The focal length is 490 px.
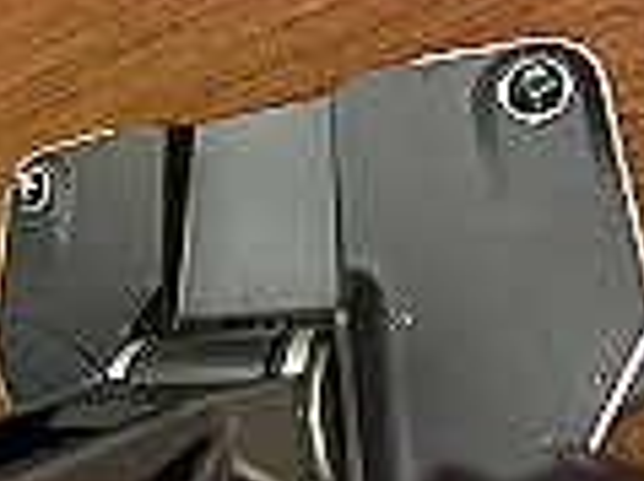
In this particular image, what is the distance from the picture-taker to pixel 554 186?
40.0 centimetres

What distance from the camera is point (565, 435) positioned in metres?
0.366

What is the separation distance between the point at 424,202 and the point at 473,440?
0.196 meters

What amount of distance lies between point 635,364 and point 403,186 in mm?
223

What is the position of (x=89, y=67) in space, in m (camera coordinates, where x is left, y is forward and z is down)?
(0.422, 0.876, -0.315)

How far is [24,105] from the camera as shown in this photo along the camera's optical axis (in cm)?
92.1

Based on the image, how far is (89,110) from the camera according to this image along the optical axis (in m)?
0.865

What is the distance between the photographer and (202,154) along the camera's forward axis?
55.4cm

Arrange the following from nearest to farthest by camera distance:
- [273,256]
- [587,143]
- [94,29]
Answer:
[587,143] → [273,256] → [94,29]

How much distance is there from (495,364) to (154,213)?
36.3 centimetres

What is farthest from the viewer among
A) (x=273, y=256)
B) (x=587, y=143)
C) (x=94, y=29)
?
(x=94, y=29)

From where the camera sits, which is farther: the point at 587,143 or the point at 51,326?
the point at 51,326

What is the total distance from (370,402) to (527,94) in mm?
287

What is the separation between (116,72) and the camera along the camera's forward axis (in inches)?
33.68

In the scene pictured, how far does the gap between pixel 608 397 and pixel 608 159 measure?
18.3 cm

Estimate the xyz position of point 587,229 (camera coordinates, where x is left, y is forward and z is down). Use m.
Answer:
(-0.208, 0.388, -0.009)

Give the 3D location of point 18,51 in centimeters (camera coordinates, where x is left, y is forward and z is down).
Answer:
(59.2, 94.1, -37.1)

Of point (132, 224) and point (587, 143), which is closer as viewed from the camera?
point (587, 143)

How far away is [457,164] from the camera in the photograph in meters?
0.426

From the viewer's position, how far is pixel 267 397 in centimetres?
29.7

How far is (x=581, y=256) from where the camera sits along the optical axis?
387 millimetres

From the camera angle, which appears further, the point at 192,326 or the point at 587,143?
the point at 192,326

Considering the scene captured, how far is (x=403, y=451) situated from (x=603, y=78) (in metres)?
0.342
